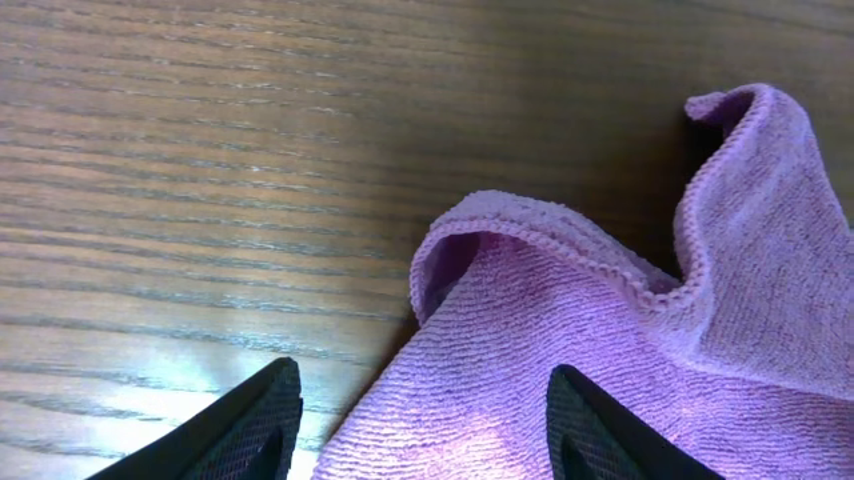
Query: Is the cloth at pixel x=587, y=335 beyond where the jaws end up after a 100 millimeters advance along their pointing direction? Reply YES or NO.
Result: NO
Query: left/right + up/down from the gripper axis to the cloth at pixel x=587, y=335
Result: It's 5.8 centimeters to the right and 2.4 centimeters down.
